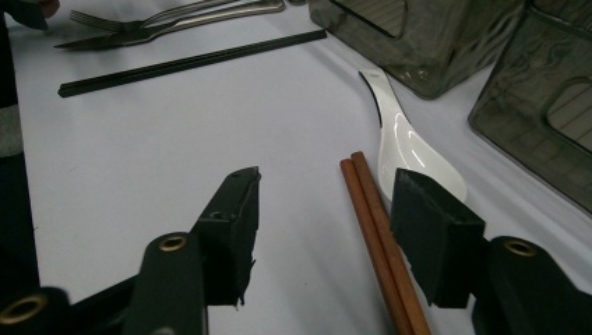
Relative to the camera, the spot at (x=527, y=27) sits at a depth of 13.4 cm.
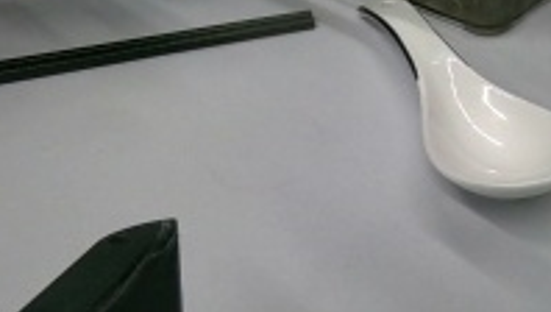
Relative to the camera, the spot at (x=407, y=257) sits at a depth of 15.9 cm.
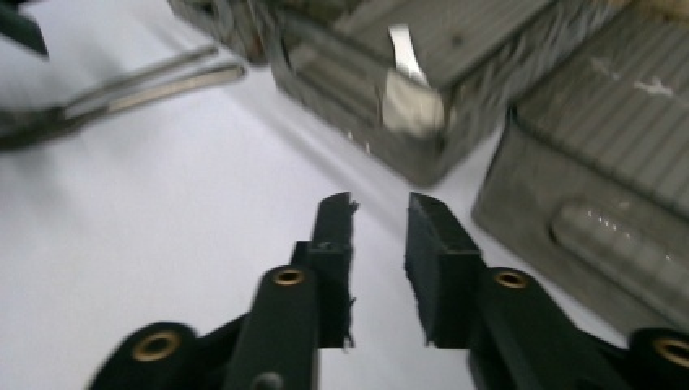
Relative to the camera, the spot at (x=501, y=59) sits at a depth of 15.8 cm.
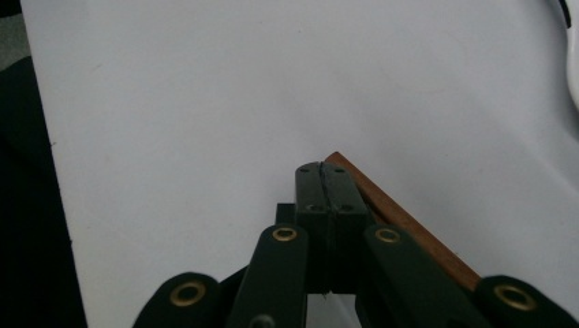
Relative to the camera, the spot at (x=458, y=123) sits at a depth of 11.8 cm.
